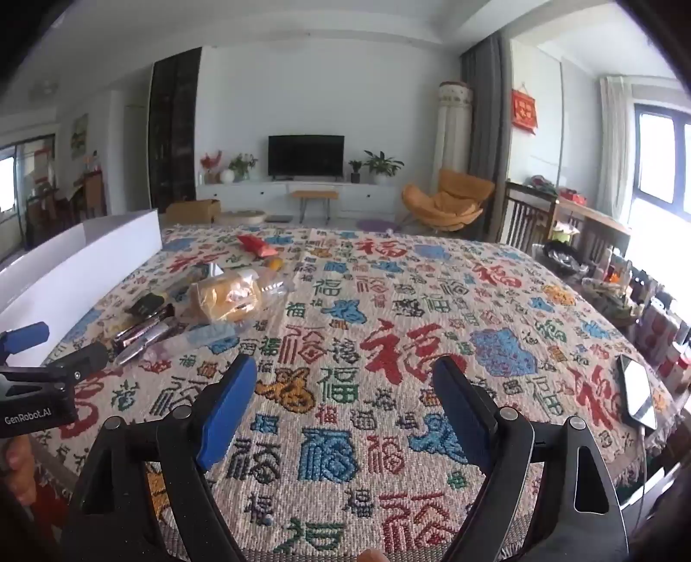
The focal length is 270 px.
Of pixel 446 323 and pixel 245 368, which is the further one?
pixel 446 323

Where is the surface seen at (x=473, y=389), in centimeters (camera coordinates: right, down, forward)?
(4.6, 3.7, 8.1)

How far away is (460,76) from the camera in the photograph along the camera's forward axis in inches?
87.87

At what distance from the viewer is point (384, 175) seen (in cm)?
278.0

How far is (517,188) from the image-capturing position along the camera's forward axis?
6.160 feet

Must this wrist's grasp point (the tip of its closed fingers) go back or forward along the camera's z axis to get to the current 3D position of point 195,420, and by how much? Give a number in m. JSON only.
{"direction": "back", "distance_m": 0.066}

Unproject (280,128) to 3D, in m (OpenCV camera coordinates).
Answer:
(-0.709, -1.802, 2.615)

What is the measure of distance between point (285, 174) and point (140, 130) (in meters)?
2.556

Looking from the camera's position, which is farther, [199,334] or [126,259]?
[126,259]

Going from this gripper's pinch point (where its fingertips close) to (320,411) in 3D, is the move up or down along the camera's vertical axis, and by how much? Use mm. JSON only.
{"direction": "down", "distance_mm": 72}

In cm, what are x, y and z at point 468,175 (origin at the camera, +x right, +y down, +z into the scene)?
(122.3, -107.5, 222.2)

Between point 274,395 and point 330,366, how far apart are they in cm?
6.7

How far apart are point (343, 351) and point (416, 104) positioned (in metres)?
3.166

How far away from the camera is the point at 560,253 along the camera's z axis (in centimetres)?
74.9

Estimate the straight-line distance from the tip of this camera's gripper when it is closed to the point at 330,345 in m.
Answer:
0.170

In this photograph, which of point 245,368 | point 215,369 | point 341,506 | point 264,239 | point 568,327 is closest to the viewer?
point 245,368

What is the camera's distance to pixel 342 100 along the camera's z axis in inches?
97.37

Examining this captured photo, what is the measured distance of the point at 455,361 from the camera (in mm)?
280

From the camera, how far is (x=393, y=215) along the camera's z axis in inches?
112.70

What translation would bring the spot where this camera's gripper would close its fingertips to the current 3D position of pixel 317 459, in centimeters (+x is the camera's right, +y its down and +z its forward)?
(-2.0, 9.5, 4.3)

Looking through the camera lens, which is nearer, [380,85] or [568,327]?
[568,327]

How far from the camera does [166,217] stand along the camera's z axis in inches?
99.72

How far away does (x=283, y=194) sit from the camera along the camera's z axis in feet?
9.127

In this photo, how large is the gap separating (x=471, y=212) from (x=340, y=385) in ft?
6.516

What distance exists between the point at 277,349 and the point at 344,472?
0.510 feet

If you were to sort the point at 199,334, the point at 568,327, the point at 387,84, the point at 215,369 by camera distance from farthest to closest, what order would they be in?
the point at 387,84, the point at 568,327, the point at 199,334, the point at 215,369

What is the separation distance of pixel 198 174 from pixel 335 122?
68.88 inches
